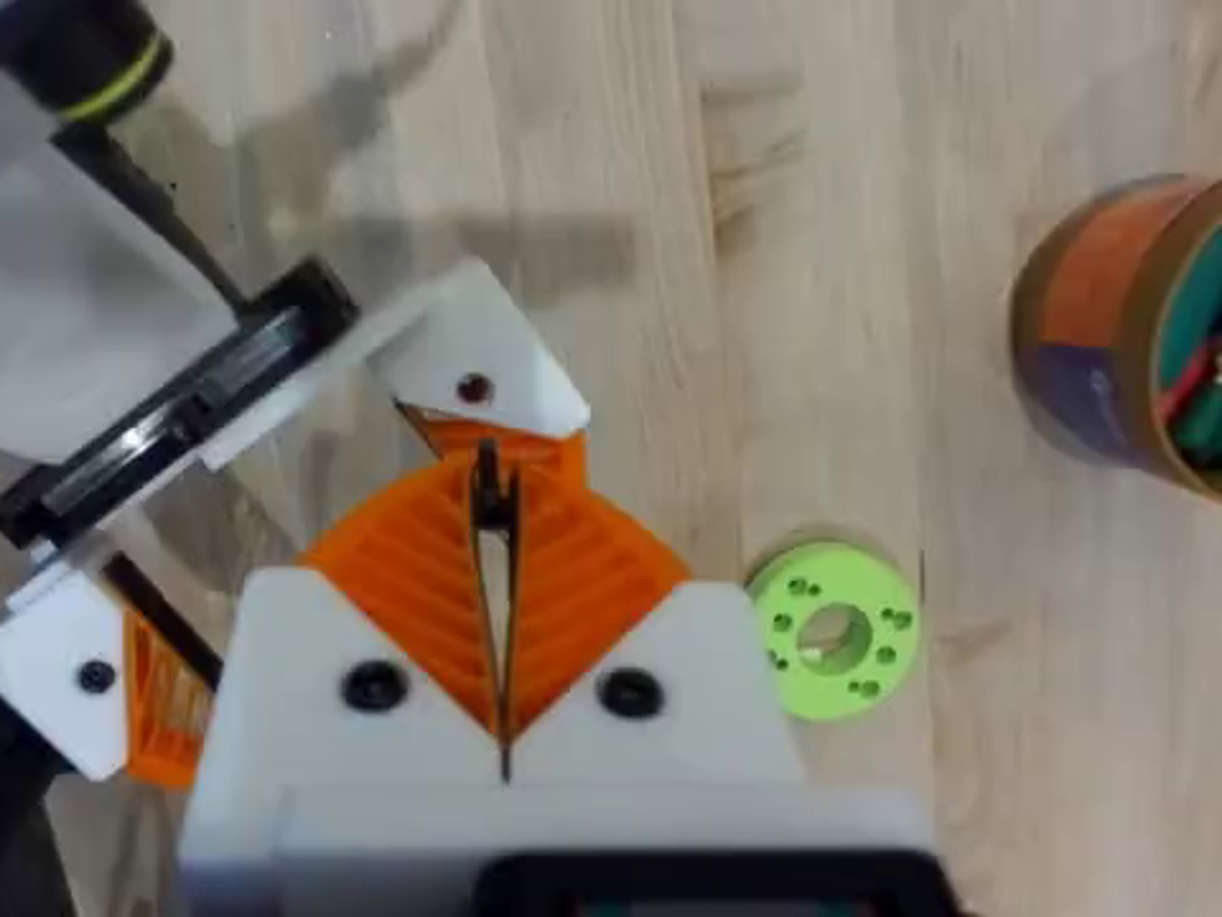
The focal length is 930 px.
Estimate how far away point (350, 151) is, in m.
0.402
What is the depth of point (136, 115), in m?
0.393
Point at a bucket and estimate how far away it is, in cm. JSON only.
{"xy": [1157, 317], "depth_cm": 35.0}
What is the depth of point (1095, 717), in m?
0.498
